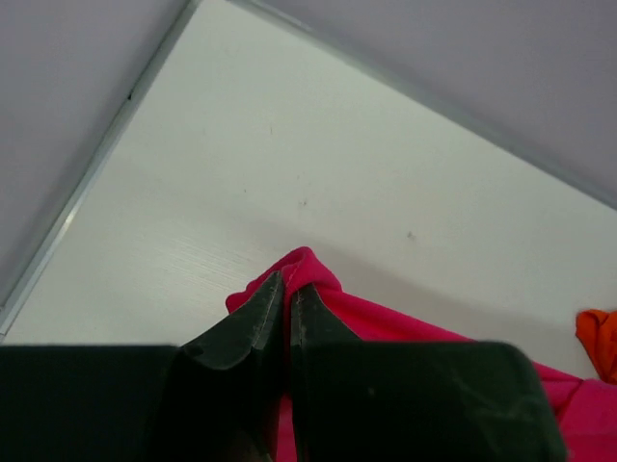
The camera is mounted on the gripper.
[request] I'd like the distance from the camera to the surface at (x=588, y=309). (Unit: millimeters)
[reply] 719
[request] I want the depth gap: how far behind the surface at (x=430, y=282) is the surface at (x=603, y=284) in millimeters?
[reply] 107
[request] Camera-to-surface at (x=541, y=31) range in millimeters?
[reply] 542
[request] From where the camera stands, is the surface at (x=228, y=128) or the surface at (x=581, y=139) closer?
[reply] surface at (x=228, y=128)
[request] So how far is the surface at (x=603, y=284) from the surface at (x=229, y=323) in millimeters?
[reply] 902
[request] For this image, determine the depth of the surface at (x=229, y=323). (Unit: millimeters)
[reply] 92
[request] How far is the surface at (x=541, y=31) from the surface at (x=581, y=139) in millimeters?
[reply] 257
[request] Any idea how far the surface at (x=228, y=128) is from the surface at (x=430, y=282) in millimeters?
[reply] 421
